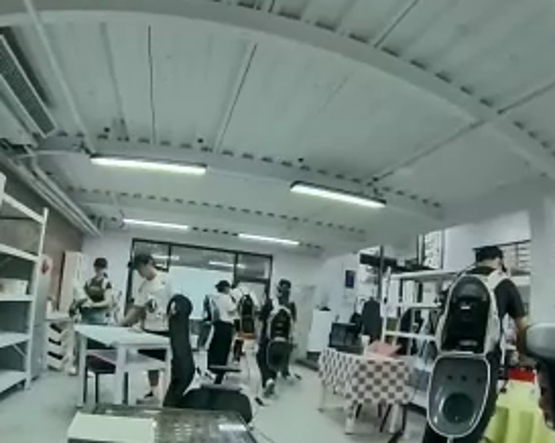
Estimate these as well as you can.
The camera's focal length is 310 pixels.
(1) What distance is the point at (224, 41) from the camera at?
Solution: 2.10 m
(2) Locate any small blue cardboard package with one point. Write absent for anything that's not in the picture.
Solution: absent
